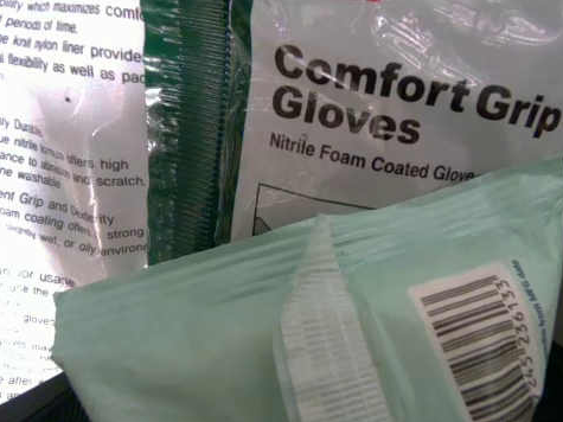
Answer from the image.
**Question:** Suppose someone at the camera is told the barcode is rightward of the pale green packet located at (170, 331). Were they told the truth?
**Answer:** yes

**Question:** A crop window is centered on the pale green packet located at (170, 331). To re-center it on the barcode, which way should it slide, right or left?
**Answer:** right

